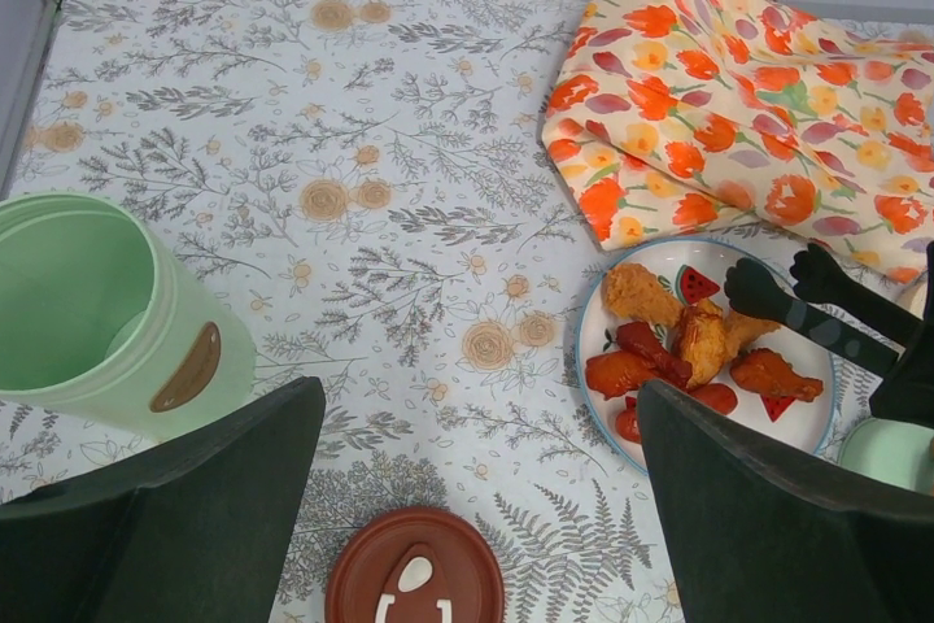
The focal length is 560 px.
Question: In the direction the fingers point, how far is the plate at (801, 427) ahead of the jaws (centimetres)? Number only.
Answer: 12.5

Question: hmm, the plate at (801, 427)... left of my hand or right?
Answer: right

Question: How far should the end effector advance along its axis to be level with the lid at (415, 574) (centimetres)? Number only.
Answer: 2.0

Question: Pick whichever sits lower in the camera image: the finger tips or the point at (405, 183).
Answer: the finger tips

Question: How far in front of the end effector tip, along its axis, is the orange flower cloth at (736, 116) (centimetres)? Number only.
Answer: 34.1

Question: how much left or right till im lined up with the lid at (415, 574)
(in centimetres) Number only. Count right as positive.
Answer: -4.5

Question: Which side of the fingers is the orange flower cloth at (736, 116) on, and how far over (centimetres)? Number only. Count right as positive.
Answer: 20.6

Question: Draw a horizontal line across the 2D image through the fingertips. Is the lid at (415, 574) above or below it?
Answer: below

